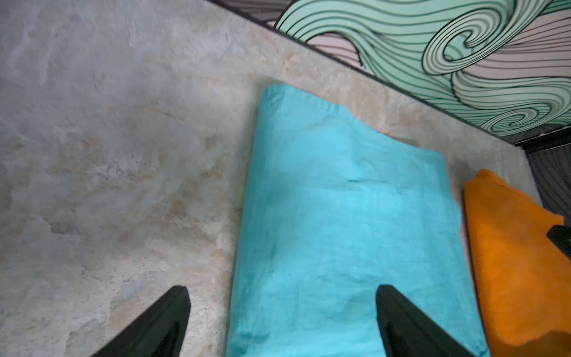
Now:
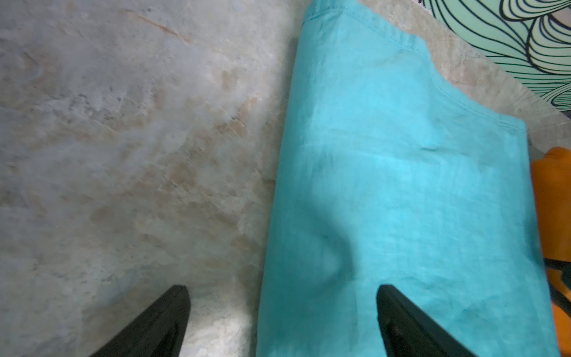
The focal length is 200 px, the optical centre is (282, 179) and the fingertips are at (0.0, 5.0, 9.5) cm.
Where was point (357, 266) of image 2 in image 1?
[299, 266]
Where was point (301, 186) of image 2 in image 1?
[257, 212]
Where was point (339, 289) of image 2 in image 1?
[286, 284]
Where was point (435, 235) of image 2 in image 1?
[364, 242]
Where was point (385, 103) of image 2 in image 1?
[316, 152]
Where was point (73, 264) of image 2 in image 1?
[106, 270]
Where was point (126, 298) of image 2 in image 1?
[138, 293]
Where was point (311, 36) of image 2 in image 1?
[265, 111]
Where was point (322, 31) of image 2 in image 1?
[271, 108]
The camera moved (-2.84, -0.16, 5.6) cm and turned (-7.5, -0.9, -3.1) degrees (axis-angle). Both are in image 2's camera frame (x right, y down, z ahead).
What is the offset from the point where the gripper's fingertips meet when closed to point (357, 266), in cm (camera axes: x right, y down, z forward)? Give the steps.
Match in image 1: (299, 266)
Lens distortion: small
Without the rotation = (299, 266) rotated by (7.5, 0.9, 3.1) degrees = (297, 237)
Shift in x = 297 − 357 = -60 px
Pixels from centre = 297 − 282 = 15 px
Depth = (focal length × move right − pixels from centre × move ahead) / shift = (200 × (-2.84) − 15 × 5.6) / (-60) = (-568 − 84) / (-60) = -652 / (-60) = 10.9 cm
Right of the camera ≈ 4.1 cm
Down from the camera ≈ 4.4 cm
From the fingertips = (right, down, depth) − fingertips = (4.1, 4.4, 10.9) − (0.0, 5.0, 9.5) = (4.1, -0.6, 1.4) cm
Is that point where the fingertips would close? maybe
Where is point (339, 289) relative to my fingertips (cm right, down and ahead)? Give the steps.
Match in image 1: (286, 284)
Lens distortion: small
Without the rotation = (286, 284) rotated by (7.5, 0.9, 3.1) degrees = (284, 253)
Shift in x = 284 − 339 = -55 px
Pixels from centre = 284 − 282 = 2 px
Depth = (focal length × move right − pixels from centre × move ahead) / shift = (200 × (-2.84) − 2 × 5.6) / (-55) = (-568 − 11.2) / (-55) = -579.2 / (-55) = 10.5 cm
Right of the camera ≈ 3.0 cm
Down from the camera ≈ 5.4 cm
From the fingertips = (right, down, depth) − fingertips = (3.0, 5.4, 10.5) − (0.0, 5.0, 9.5) = (3.0, 0.4, 1.0) cm
Is that point where the fingertips would close? maybe
